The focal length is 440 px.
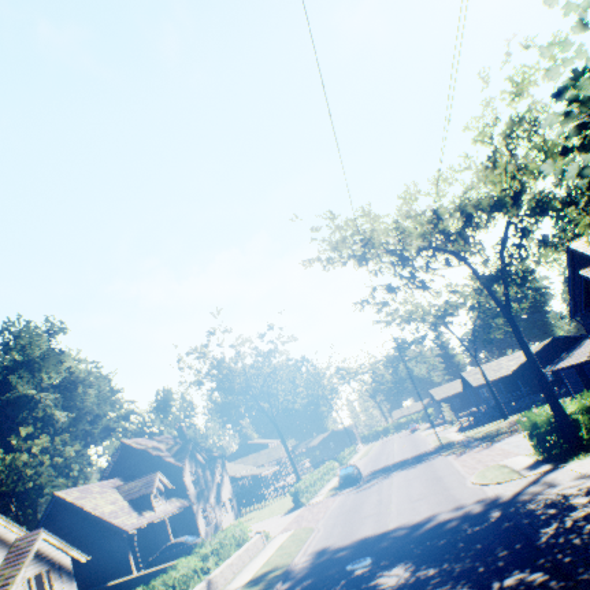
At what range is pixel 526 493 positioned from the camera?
17.1m

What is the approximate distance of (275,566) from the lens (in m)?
18.8

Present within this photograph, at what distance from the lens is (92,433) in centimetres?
7096

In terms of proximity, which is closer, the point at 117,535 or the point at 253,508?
the point at 117,535

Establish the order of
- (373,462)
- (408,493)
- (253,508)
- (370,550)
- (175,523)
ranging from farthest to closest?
(373,462)
(253,508)
(175,523)
(408,493)
(370,550)

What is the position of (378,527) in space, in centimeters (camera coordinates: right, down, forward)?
(388, 1104, 1985)

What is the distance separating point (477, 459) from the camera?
28.9 m

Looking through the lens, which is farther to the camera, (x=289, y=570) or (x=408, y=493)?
(x=408, y=493)

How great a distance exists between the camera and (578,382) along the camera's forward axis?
40496mm

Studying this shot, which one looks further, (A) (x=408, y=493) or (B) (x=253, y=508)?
(B) (x=253, y=508)

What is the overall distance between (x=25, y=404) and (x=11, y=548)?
4484cm

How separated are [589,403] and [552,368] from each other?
21.6 m

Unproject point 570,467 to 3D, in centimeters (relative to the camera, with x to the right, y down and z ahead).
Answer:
(1174, 753, 1901)

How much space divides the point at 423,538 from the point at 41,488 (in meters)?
59.6

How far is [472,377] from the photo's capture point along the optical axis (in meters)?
58.6

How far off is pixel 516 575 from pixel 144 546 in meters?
31.7

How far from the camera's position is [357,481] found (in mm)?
38705

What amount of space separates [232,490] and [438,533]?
1430 inches

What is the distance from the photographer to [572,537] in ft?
37.9

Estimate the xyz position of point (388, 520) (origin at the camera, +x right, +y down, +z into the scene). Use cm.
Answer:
(446, 1106, 2054)

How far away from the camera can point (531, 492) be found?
16971 mm

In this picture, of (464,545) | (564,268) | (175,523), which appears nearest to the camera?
(464,545)

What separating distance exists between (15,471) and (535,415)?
53164 millimetres
